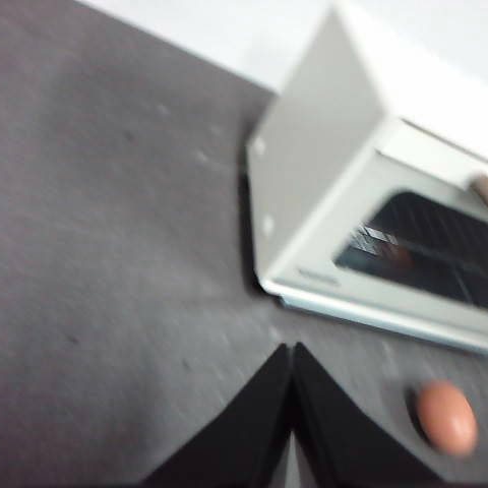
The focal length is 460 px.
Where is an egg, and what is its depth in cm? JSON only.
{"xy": [445, 417], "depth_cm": 37.6}
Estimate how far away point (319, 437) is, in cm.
7.6
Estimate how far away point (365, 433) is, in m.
0.076
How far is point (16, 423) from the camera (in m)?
0.247
